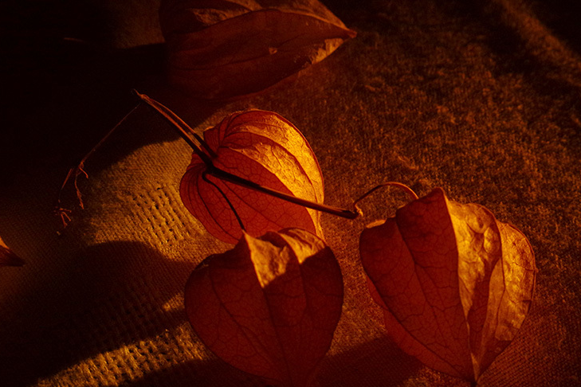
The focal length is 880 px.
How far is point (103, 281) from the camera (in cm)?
23.3
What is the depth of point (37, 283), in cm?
23.5
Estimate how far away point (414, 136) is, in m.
0.270
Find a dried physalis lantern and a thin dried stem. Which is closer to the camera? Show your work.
Dried physalis lantern: at (243, 32), depth ≈ 25.0 cm
Thin dried stem: at (228, 176), depth ≈ 20.0 cm
Compare the depths: 20.0 < 25.0
Answer: thin dried stem
